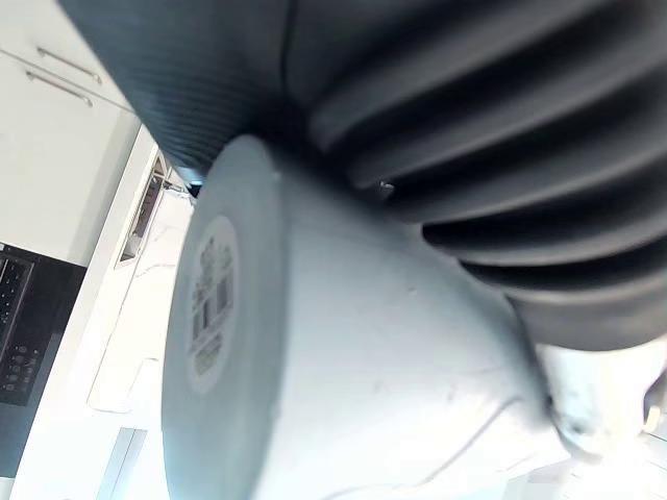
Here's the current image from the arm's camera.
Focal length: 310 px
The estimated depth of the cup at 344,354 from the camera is 57 mm.
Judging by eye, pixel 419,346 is 65 mm from the camera.
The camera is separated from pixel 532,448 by 84 mm.
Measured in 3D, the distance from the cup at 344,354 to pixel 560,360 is 53 mm.
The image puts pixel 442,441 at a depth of 70 mm.
